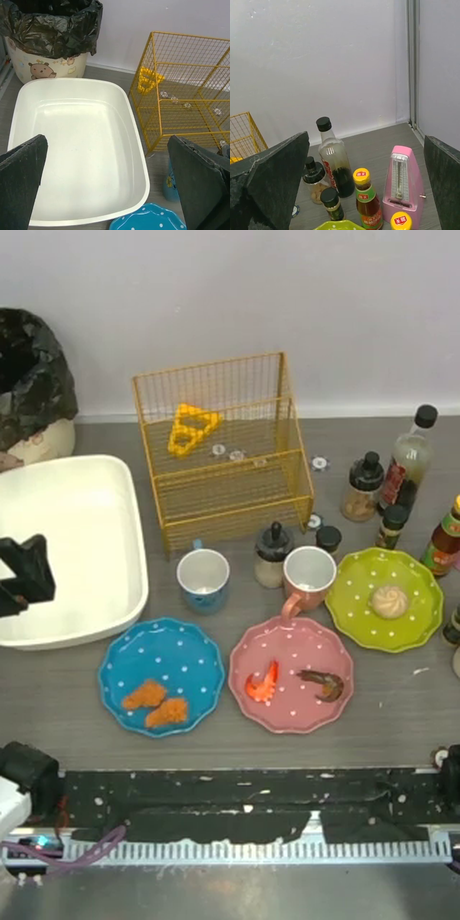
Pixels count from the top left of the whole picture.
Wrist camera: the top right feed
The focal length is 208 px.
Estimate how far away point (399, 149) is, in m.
0.426
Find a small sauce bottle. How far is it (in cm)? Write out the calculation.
Position in the image: (367, 201)
Opposite edges: (356, 201), (377, 197)
Apparent size = √((377 - 356)² + (201 - 197)²) = 21 px
Physical size ≈ 4.6 cm
Depth = focal length × physical size / apparent size = 208 × 4.6 / 21 = 45.6 cm
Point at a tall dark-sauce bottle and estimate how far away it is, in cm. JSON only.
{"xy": [332, 163], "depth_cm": 50.1}
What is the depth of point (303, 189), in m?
0.622
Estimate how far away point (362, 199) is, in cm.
41.5
